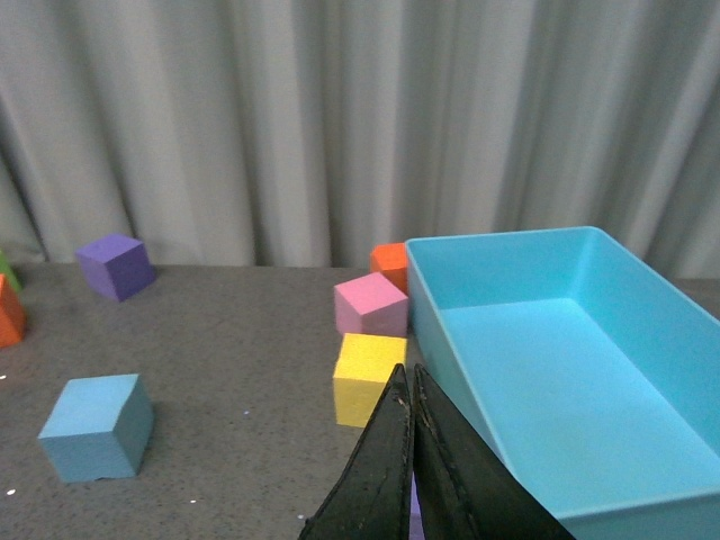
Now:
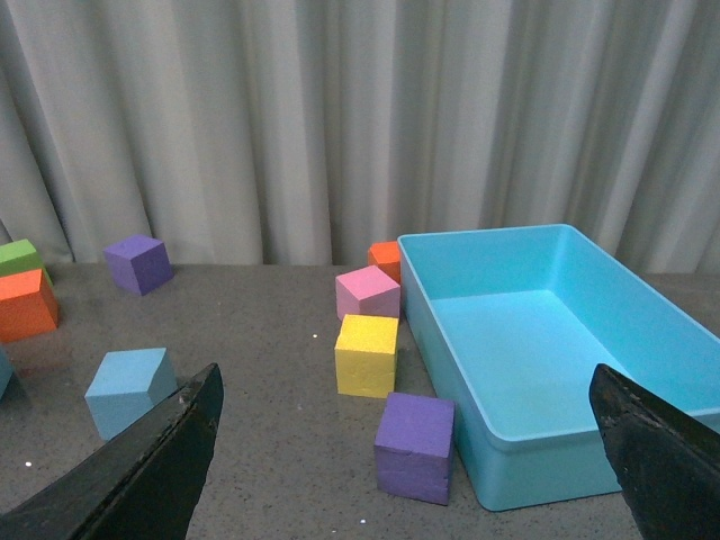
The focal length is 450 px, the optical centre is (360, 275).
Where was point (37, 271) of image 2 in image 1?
[1, 276]
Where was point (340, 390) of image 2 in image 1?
[339, 421]
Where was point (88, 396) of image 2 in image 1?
[42, 437]
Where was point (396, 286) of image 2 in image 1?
[403, 297]
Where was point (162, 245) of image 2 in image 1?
[142, 246]
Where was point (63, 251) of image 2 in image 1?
[34, 250]
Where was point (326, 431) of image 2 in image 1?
[323, 472]
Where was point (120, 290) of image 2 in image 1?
[96, 296]
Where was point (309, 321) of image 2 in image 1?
[305, 334]
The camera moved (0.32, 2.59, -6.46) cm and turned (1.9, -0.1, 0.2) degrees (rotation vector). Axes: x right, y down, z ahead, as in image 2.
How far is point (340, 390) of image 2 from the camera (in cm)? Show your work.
Same point in image 1: (339, 421)
Lens distortion: small
Without the rotation = (339, 421) rotated by (-1.9, 0.1, -0.2) degrees = (340, 438)
Shift in y = 438 - 390 = 48 px
Pixels from centre = 438 - 275 = 163 px
Depth = (focal length · move down - pixels from centre · move ahead) / shift = (450 · 2.59 - 163 · (-6.46)) / 48 = (1165.5 - (-1052.98)) / 48 = 2218.48 / 48 = 46.2 cm
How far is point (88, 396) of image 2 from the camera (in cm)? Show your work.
Same point in image 1: (42, 437)
Lens distortion: small
Without the rotation = (42, 437) rotated by (-1.9, 0.1, -0.2) degrees = (40, 455)
Shift in y = 455 - 396 = 59 px
Pixels from centre = 455 - 275 = 180 px
Depth = (focal length · move down - pixels from centre · move ahead) / shift = (450 · 2.59 - 180 · (-6.46)) / 59 = (1165.5 - (-1162.8)) / 59 = 2328.3 / 59 = 39.5 cm
